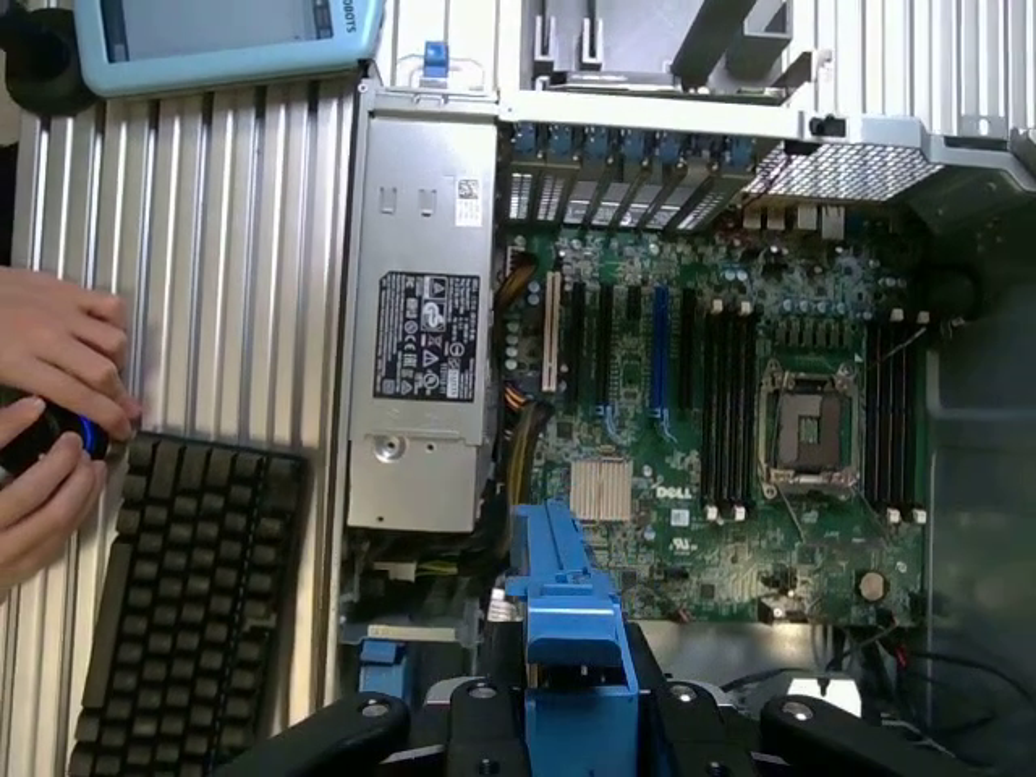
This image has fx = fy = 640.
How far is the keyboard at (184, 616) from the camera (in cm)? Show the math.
Real span ≈ 12.1 cm
Endpoints: (102, 600), (275, 634)
Span in pixels = sqrt((275 - 102)^2 + (634 - 600)^2) = 176 px
Depth = focal length * real span / span in pixels = 640 * 12.1 / 176 = 44.0 cm
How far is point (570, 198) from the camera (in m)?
0.42
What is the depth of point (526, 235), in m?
0.47
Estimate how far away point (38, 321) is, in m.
0.44
